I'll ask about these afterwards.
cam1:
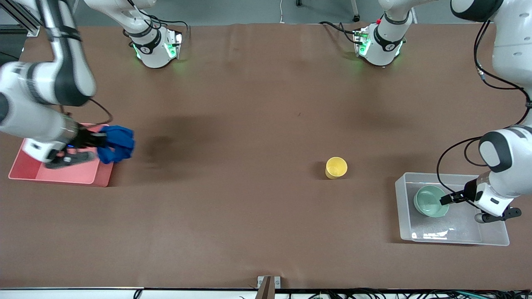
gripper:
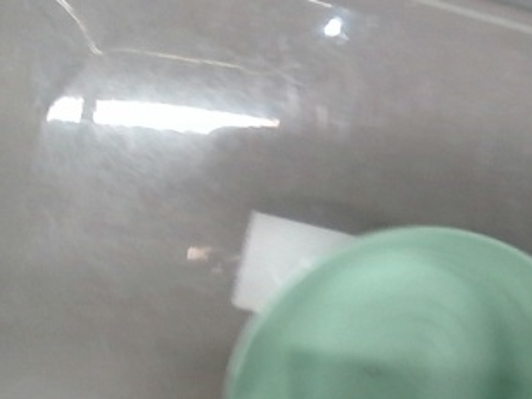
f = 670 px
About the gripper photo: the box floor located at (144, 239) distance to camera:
253 mm
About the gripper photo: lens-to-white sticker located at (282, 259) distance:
249 mm
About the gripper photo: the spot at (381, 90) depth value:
241 mm
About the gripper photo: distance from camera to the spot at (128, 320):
255 mm
